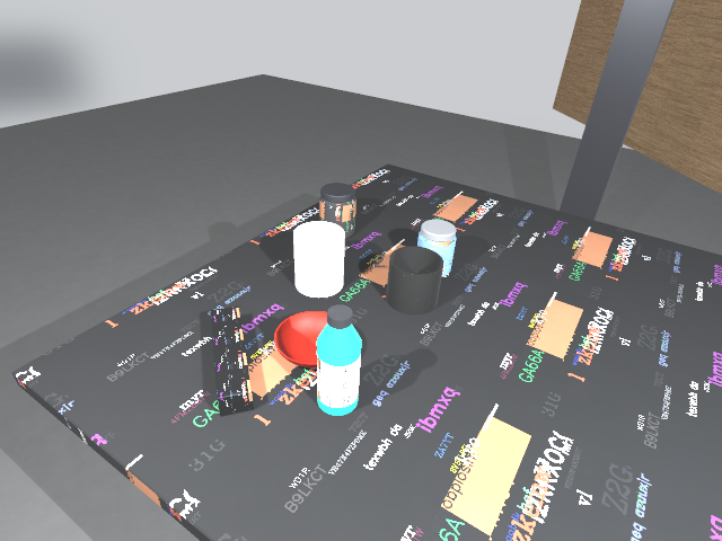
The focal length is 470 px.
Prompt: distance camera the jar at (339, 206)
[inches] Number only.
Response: 37.3

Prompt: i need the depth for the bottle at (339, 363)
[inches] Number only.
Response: 22.0

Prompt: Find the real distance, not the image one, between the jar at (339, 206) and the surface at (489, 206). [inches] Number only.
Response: 16.9

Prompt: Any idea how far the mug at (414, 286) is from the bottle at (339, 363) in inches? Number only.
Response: 9.8

